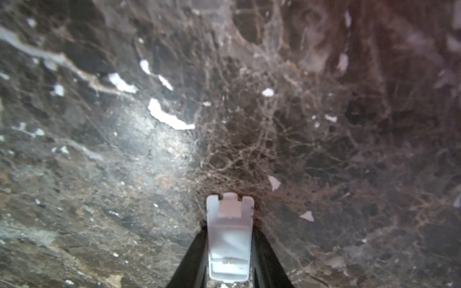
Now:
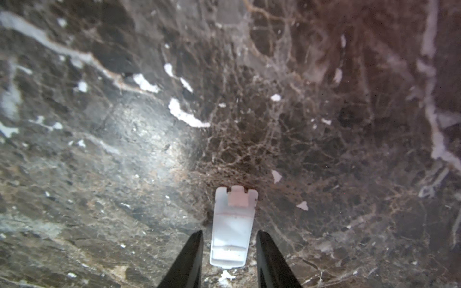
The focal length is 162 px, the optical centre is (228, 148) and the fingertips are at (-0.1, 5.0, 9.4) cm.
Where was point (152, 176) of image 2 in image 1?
[138, 183]
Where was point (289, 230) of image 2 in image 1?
[293, 243]
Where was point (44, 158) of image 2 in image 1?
[30, 166]
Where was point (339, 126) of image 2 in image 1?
[347, 123]
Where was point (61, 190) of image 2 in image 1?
[50, 198]
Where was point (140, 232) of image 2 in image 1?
[132, 242]
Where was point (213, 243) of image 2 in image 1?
[211, 256]
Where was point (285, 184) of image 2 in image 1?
[285, 191]
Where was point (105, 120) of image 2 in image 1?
[84, 125]
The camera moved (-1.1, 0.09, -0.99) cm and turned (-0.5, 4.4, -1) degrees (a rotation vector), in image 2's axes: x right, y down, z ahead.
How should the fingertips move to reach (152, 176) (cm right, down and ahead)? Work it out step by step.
Same point in image 1: (138, 183)
Lens distortion: small
Without the rotation = (138, 183) rotated by (0.5, -4.4, 1) degrees = (121, 181)
Parallax in x = 121 - 152 = -31 px
Pixels from centre = 121 - 228 = -107 px
Depth = (focal length × move right - pixels from centre × move ahead) / parallax = (162 × (-1.1) - (-107) × (-0.99)) / (-31) = (-178.2 - 105.93) / (-31) = -284.13 / (-31) = 9.2 cm
Right of the camera ≈ -4.3 cm
Down from the camera ≈ 1.4 cm
From the fingertips = (right, down, depth) - fingertips = (-4.3, 1.4, 9.2) - (-0.1, 5.0, 9.4) = (-4.2, -3.6, -0.2) cm
If I closed now, would that point be between the fingertips? no
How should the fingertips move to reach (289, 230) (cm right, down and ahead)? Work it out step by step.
Same point in image 1: (293, 243)
Lens distortion: small
Without the rotation = (293, 243) rotated by (0.5, -4.4, 1) degrees = (277, 240)
Parallax in x = 277 - 289 = -12 px
Pixels from centre = 277 - 228 = 49 px
Depth = (focal length × move right - pixels from centre × move ahead) / parallax = (162 × (-1.1) - 49 × (-0.99)) / (-12) = (-178.2 - (-48.51)) / (-12) = -129.69 / (-12) = 10.8 cm
Right of the camera ≈ 4.1 cm
Down from the camera ≈ 5.1 cm
From the fingertips = (right, down, depth) - fingertips = (4.1, 5.1, 10.8) - (-0.1, 5.0, 9.4) = (4.2, 0.1, 1.4) cm
If I closed now, would that point be between the fingertips? maybe
